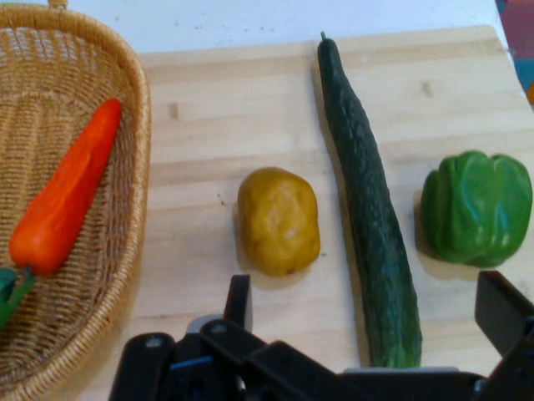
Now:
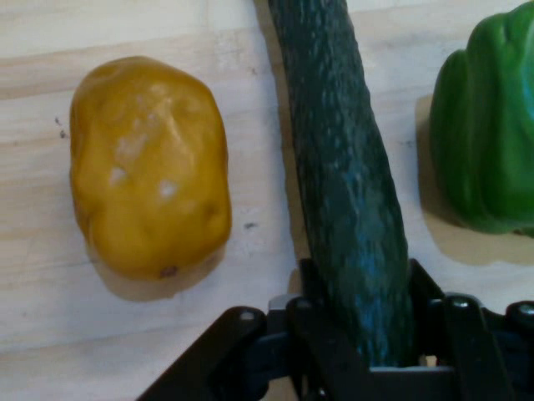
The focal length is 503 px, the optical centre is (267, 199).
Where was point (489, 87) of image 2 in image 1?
[446, 190]
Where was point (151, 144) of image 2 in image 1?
[287, 210]
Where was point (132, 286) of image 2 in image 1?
[263, 283]
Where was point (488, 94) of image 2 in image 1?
[446, 194]
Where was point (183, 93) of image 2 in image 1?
[299, 187]
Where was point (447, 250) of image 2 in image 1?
[429, 272]
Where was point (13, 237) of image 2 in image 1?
[201, 255]
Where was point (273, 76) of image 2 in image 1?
[335, 176]
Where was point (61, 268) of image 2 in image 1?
[226, 272]
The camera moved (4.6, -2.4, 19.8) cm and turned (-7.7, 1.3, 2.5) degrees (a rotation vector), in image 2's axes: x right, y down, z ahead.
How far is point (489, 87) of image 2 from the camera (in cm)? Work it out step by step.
Match in image 1: (446, 190)
Lens distortion: small
With the camera's turn undone = (446, 190) rotated by (7.7, -1.3, -2.5) degrees = (433, 115)
Disparity in x = 433 - 489 = -56 px
Pixels from centre = 433 - 267 = 166 px
Depth = (focal length × move right - pixels from centre × move ahead) / disparity = (503 × 4.6 - 166 × 19.8) / (-56) = (2313.8 - 3286.8) / (-56) = -973 / (-56) = 17.4 cm
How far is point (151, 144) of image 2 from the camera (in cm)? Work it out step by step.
Match in image 1: (287, 210)
Lens distortion: small
With the camera's turn undone = (287, 210) rotated by (7.7, -1.3, -2.5) degrees = (275, 142)
Disparity in x = 275 - 151 = 124 px
Pixels from centre = 275 - 267 = 8 px
Depth = (focal length × move right - pixels from centre × move ahead) / disparity = (503 × 4.6 - 8 × 19.8) / 124 = (2313.8 - 158.4) / 124 = 2155.4 / 124 = 17.4 cm
